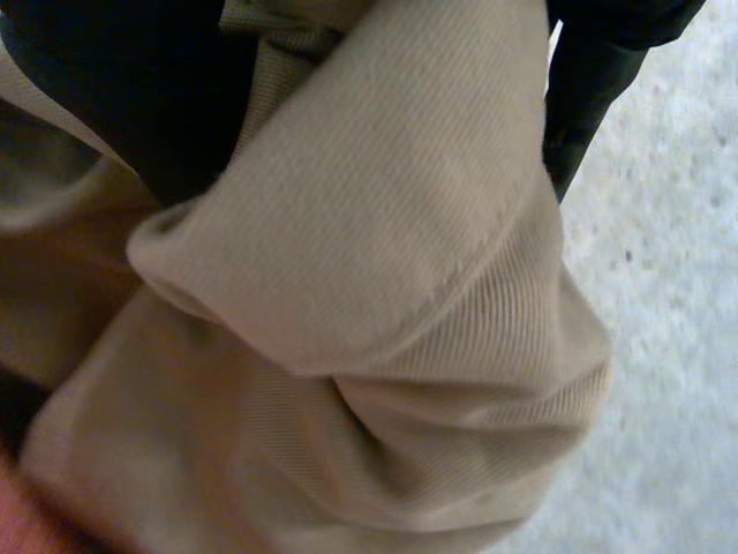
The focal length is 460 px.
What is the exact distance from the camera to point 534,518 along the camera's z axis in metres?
0.408

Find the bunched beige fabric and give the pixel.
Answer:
(381, 289)

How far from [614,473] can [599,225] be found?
0.241 m

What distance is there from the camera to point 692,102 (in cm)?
49.7

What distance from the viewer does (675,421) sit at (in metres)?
0.417

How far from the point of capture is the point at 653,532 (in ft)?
1.299

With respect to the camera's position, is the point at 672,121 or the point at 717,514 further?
the point at 672,121

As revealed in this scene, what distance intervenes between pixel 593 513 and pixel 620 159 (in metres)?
0.356

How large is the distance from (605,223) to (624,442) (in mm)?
216

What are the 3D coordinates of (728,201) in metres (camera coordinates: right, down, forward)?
(0.375, -0.074, 0.464)

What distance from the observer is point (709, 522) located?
39.4 centimetres

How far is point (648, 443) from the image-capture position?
0.414 meters

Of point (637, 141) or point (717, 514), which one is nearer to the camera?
point (717, 514)

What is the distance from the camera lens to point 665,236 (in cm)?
46.2

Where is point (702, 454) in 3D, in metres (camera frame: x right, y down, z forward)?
(0.306, 0.164, 0.408)

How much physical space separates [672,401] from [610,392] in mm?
56

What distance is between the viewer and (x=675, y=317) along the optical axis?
1.444ft
